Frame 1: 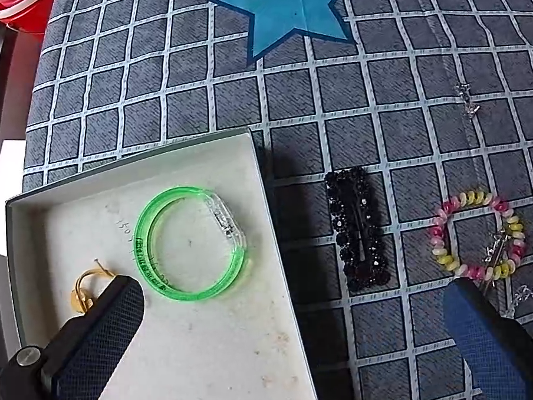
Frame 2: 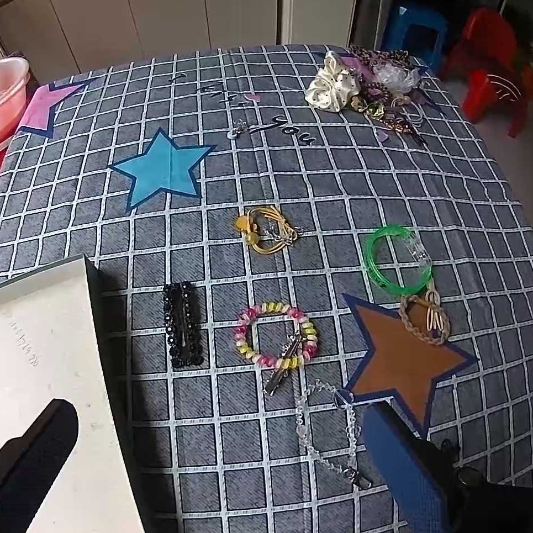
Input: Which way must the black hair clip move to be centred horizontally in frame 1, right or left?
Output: left
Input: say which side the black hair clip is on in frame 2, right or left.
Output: left
